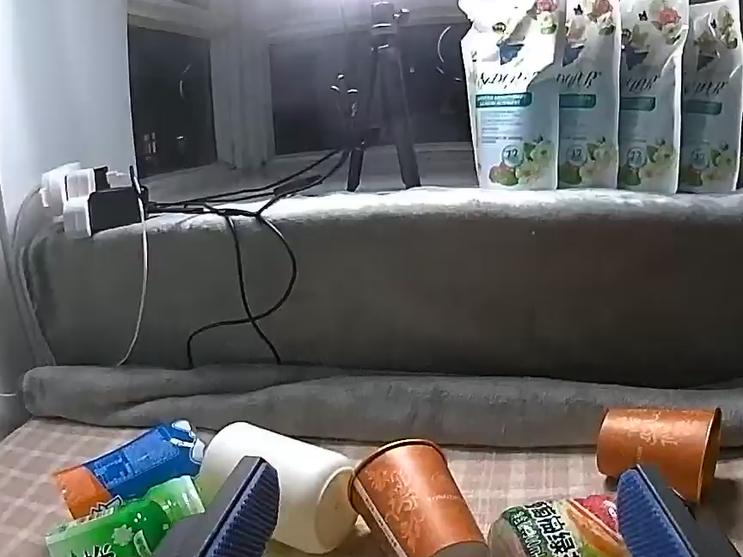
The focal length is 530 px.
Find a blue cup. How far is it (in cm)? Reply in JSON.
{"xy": [131, 465], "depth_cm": 31.8}
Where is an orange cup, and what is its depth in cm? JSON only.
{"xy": [419, 525], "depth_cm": 27.7}
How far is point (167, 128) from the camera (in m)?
0.918
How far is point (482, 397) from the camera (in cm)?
42.4
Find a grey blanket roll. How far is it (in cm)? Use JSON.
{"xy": [423, 400], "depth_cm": 43.0}
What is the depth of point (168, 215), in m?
0.468
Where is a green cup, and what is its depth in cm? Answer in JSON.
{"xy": [122, 534], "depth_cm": 25.8}
